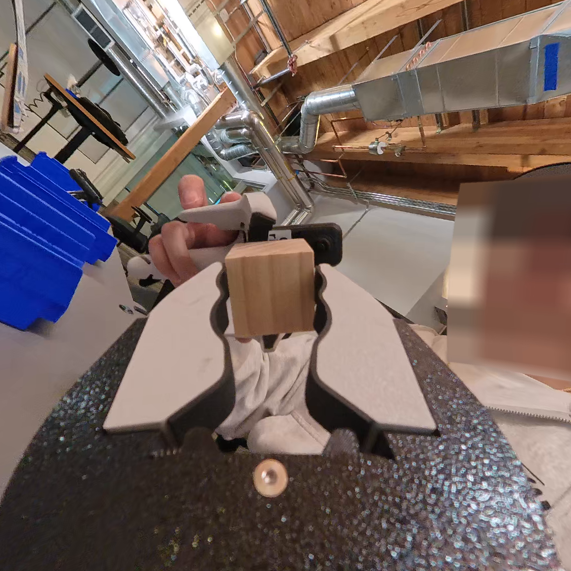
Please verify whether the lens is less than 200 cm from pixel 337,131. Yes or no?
no

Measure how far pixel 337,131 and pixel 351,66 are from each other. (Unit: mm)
Roughly 871 mm.

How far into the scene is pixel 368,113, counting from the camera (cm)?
It's 228 cm away.

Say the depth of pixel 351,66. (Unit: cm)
Depth: 305 cm.

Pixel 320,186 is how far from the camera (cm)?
It's 454 cm away.

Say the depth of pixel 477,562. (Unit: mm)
41 mm or so.

